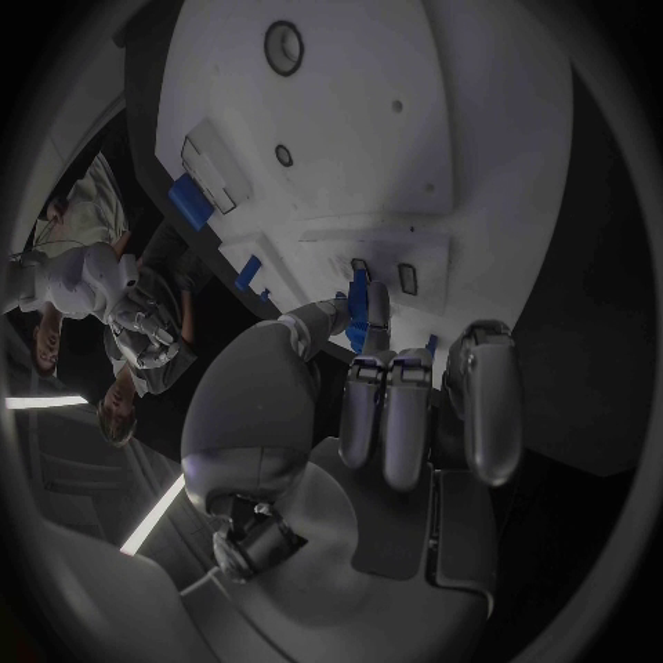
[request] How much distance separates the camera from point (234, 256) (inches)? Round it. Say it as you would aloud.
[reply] ten inches
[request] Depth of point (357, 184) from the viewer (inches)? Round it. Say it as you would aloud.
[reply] three inches
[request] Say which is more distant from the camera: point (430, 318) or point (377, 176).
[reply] point (430, 318)
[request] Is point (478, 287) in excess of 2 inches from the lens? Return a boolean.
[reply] true
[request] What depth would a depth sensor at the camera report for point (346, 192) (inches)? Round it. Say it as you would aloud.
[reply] four inches
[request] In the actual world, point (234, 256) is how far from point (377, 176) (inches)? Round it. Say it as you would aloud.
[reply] ten inches
